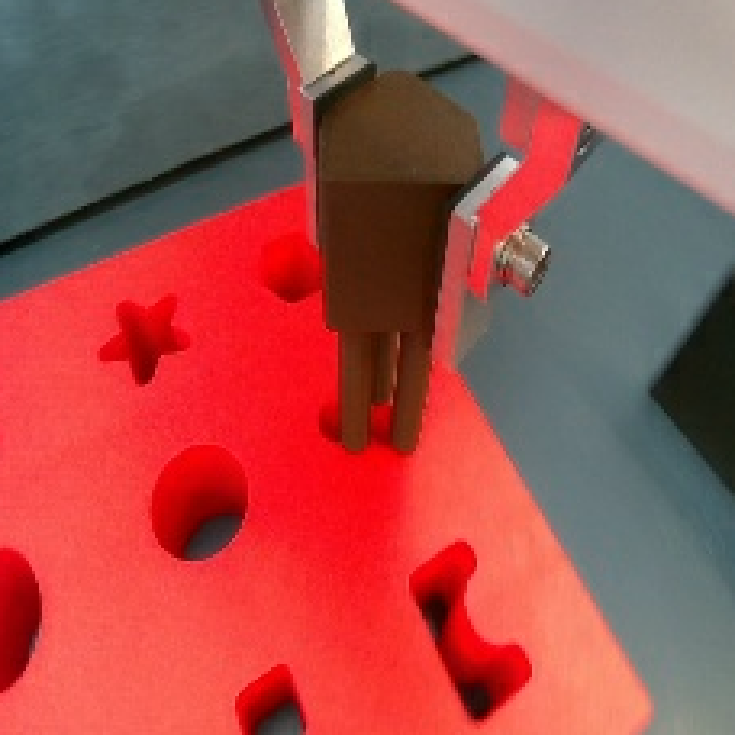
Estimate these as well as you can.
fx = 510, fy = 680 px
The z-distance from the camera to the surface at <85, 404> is 0.20 m.
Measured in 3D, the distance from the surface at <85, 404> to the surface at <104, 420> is 0.01 m.
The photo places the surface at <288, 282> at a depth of 0.27 m.
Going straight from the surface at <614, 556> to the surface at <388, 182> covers 0.19 m.
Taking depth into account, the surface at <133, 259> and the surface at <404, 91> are 0.16 m apart.
